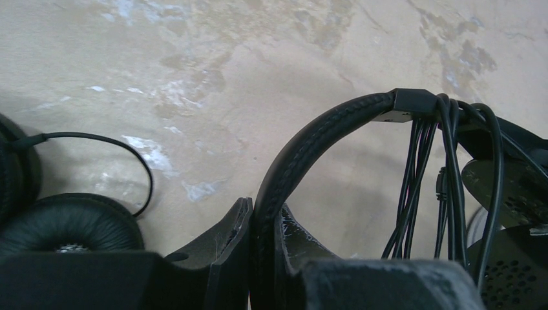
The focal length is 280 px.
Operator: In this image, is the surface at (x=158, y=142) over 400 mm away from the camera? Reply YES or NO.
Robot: NO
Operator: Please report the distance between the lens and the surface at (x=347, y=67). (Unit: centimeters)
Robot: 26 cm
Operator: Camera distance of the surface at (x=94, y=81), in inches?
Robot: 7 in
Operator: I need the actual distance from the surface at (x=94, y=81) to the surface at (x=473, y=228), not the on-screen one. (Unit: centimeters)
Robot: 36 cm
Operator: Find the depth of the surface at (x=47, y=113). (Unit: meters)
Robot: 0.17 m
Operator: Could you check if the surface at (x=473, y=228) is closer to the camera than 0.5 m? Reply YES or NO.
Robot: YES
